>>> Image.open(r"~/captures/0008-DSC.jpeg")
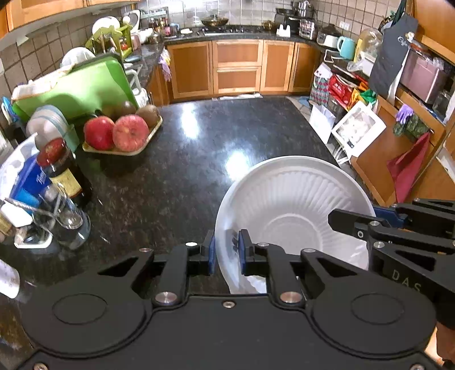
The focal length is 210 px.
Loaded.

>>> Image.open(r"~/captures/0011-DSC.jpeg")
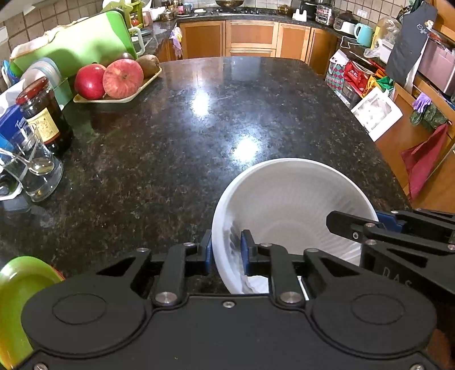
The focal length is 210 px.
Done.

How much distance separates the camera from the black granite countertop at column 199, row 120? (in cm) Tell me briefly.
Its depth is about 30.9 cm.

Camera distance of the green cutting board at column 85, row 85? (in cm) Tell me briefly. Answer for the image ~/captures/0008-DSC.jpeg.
Its depth is about 42.1 cm.

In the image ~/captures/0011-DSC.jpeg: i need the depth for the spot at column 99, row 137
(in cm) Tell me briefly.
29.1 cm, roughly.

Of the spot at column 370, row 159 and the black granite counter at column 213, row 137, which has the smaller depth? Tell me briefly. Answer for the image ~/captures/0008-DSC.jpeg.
The black granite counter at column 213, row 137, it seems.

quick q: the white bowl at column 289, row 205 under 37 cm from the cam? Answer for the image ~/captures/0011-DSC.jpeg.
yes

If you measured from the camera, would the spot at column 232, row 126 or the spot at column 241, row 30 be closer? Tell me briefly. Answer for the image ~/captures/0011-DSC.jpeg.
the spot at column 232, row 126

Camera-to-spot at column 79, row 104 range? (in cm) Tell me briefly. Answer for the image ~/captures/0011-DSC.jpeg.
Roughly 36.0 cm.

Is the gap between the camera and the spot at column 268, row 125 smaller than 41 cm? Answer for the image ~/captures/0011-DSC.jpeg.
yes

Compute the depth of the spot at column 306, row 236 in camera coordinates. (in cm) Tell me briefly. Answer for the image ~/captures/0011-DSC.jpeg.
18.4 cm, roughly.

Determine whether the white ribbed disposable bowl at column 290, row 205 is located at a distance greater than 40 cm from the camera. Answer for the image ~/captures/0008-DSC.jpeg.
no

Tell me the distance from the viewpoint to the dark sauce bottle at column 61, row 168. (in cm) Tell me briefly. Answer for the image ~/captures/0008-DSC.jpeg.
Roughly 26.8 cm.

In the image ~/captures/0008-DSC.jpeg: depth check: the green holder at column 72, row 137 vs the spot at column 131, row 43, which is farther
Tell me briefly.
That's the spot at column 131, row 43.

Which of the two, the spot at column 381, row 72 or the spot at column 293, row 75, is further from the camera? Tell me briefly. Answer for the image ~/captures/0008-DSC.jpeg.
The spot at column 293, row 75 lies farther out.

